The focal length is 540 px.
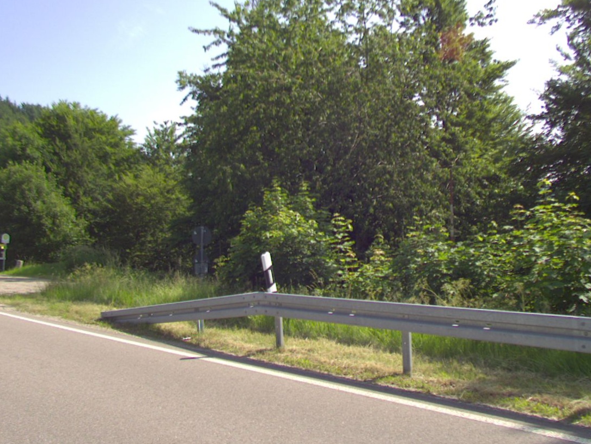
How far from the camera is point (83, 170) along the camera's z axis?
50907 mm

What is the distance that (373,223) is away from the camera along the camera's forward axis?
2150cm

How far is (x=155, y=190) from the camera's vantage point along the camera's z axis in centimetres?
5043

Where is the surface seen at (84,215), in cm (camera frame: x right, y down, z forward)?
(-1949, -59, 5009)

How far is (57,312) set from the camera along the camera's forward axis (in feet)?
38.4

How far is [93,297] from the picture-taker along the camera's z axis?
14.2m

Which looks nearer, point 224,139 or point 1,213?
point 224,139

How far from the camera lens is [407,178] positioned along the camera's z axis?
19.6m

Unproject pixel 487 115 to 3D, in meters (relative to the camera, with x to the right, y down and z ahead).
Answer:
(9.15, -4.94, 26.07)

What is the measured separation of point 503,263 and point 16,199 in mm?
41441

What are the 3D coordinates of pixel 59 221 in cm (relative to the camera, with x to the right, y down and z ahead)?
(-1829, -1, 4205)

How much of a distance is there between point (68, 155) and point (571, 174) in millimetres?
44471

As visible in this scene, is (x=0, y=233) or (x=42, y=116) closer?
(x=0, y=233)

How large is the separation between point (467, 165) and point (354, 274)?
1464 cm

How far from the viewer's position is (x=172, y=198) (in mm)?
51649

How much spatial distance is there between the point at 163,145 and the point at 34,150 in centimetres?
1260

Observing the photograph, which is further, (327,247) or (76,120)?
(76,120)

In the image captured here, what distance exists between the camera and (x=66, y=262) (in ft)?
135

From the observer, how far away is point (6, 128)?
184 feet

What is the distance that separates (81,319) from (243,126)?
1477 cm

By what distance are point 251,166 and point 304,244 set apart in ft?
33.5

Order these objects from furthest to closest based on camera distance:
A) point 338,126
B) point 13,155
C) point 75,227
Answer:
point 13,155
point 75,227
point 338,126

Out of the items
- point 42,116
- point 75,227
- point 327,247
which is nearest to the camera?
point 327,247
